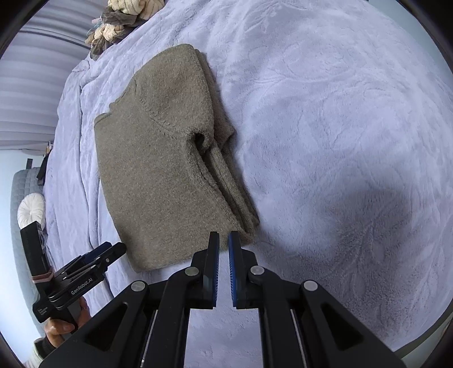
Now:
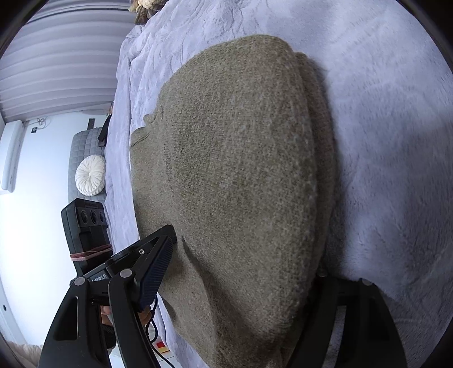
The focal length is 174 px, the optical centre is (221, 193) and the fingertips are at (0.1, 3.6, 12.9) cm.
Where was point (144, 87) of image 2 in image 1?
[107, 92]
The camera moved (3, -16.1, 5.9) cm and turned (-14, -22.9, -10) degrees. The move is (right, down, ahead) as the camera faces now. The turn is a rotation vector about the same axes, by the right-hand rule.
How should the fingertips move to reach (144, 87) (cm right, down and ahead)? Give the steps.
Same point in image 1: (107, 92)
Lens distortion: too large to triangulate
Estimated depth ~ 22.6 cm
Right of the camera ~ -12.6 cm
Down from the camera ~ -17.4 cm
Offset = (right, down, depth) - fingertips = (-12.6, -17.4, 22.6) - (0.1, 3.6, 12.9) = (-12.7, -21.0, 9.7) cm
Would the fingertips close on that exact spot? no
